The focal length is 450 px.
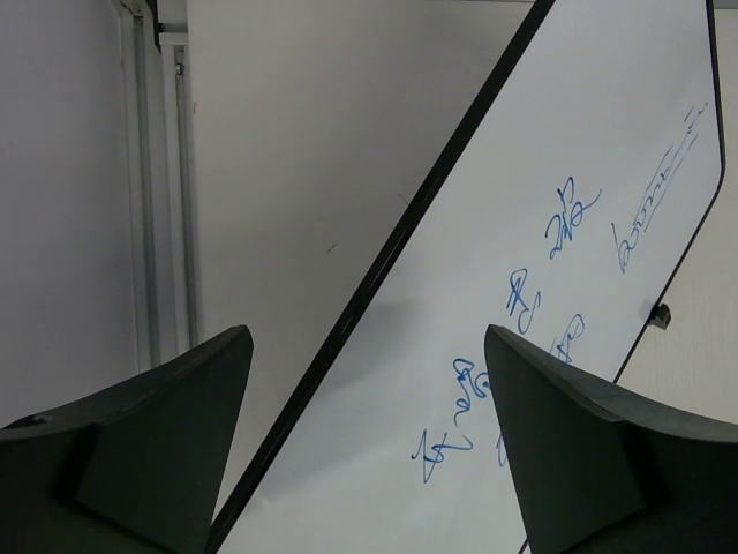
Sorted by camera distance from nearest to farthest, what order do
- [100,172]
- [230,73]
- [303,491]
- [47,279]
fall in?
[303,491] → [47,279] → [100,172] → [230,73]

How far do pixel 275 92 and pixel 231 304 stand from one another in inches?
6.88

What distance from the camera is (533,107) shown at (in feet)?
0.666

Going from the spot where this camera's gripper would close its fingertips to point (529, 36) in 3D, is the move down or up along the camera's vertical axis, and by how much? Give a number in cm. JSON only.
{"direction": "up", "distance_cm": 12.1}

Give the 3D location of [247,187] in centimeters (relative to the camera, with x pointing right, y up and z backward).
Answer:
(-10.0, 7.7, -36.3)

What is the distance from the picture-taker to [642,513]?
6.4 cm

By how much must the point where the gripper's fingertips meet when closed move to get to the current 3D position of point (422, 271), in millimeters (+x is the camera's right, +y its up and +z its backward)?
(23, 22, -42)

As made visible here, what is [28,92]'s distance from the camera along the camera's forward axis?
0.839 feet

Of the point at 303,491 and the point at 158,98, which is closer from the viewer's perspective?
the point at 303,491

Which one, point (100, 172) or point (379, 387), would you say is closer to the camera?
point (379, 387)

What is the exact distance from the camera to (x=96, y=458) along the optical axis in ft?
0.224

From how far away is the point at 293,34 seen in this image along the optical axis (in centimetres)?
37.1

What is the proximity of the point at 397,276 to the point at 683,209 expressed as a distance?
29.8 centimetres

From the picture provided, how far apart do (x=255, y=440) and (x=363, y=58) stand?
12.77 inches

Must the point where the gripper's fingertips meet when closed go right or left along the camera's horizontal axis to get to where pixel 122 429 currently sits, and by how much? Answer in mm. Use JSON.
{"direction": "left", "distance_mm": 40}

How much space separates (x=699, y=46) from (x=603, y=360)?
8.74 inches

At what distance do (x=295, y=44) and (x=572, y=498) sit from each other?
0.385 m

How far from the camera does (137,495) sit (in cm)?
8.1

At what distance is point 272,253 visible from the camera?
36.4 centimetres

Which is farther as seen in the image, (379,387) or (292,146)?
(292,146)

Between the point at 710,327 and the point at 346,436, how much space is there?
0.395 m

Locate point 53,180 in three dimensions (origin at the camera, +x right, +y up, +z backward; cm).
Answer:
(-19.6, 6.4, -27.5)

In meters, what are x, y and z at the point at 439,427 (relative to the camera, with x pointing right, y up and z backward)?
(0.036, -0.075, -0.236)

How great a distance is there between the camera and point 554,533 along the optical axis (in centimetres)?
9.6

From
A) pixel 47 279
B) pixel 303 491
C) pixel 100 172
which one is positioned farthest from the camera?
pixel 100 172

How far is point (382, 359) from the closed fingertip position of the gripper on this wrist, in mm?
47

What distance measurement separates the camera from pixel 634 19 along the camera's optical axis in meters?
0.230
